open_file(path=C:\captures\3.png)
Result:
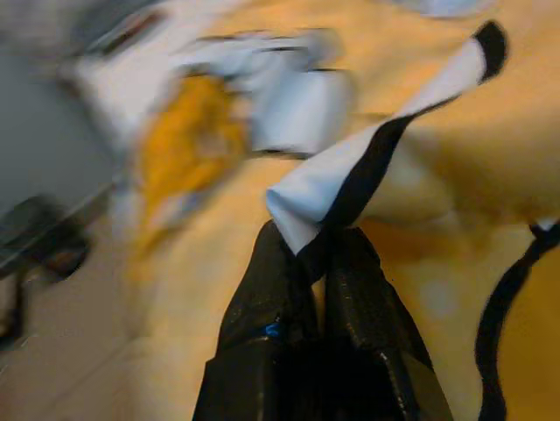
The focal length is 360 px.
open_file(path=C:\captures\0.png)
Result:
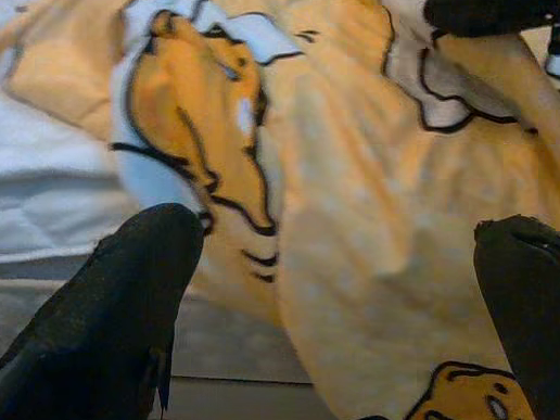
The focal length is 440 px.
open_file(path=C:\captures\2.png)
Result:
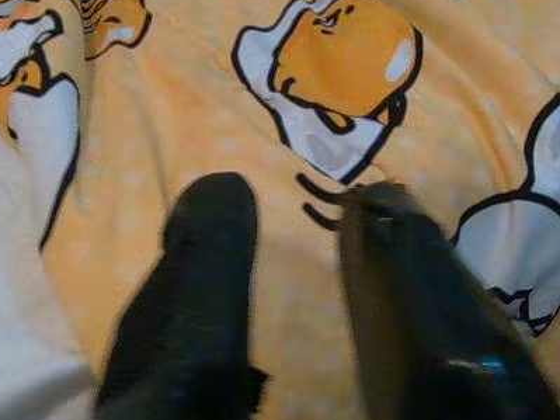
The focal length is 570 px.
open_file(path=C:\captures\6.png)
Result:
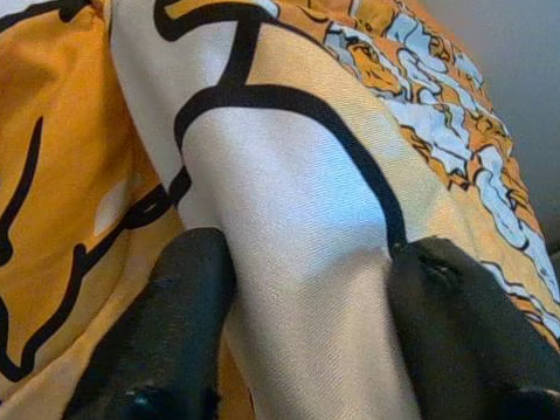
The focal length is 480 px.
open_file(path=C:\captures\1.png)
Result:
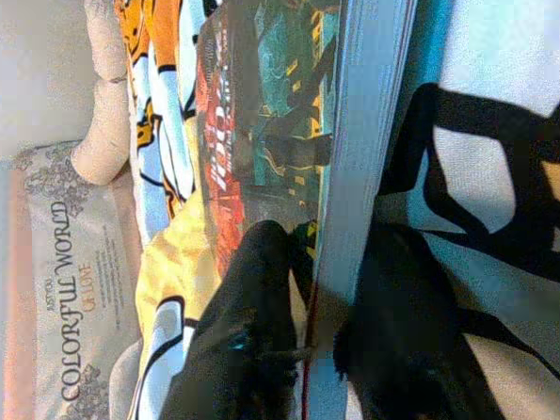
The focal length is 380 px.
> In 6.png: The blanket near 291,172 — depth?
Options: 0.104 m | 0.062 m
0.104 m
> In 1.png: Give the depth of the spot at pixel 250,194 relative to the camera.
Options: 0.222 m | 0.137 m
0.137 m
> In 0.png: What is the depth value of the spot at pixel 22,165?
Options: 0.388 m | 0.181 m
0.388 m
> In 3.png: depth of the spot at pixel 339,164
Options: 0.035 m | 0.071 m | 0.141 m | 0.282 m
0.071 m
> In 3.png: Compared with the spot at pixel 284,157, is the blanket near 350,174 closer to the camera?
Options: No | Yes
Yes
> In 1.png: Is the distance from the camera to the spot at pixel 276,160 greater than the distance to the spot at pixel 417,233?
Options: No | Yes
Yes
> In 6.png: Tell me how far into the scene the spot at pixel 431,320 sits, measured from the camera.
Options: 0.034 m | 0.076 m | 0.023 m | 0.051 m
0.076 m
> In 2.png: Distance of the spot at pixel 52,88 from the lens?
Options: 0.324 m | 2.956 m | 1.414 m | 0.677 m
0.324 m
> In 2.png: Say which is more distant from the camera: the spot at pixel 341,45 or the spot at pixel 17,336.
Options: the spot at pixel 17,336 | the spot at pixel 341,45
the spot at pixel 341,45
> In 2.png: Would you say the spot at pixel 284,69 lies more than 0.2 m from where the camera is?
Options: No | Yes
Yes
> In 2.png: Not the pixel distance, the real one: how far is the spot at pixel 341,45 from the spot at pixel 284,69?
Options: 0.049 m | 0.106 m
0.049 m
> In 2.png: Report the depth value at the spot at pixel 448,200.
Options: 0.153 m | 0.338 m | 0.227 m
0.338 m
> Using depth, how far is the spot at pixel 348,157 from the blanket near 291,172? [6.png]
0.014 m.
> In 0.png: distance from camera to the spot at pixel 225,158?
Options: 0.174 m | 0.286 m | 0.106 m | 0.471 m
0.286 m
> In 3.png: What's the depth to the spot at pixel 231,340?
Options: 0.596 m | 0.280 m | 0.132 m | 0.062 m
0.062 m
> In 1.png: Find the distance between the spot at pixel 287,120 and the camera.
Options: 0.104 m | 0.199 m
0.104 m
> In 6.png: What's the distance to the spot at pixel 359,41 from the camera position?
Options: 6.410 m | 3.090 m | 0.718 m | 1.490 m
0.718 m
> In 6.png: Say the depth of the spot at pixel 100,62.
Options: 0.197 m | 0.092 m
0.197 m
